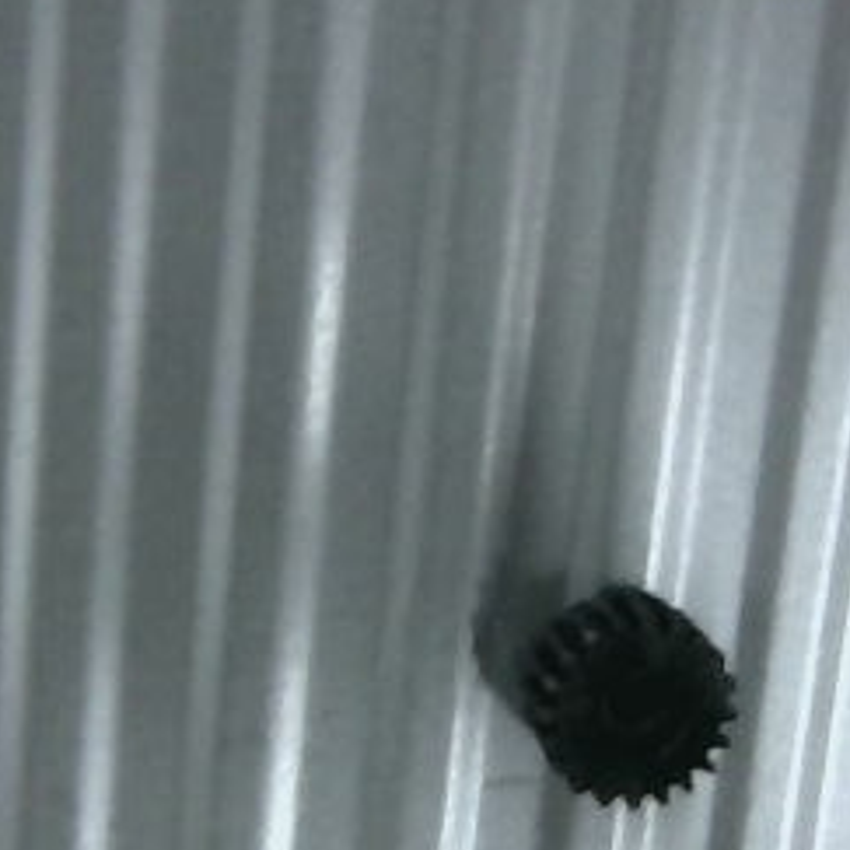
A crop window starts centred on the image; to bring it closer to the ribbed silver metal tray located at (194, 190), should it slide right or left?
left
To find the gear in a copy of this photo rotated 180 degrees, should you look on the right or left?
left
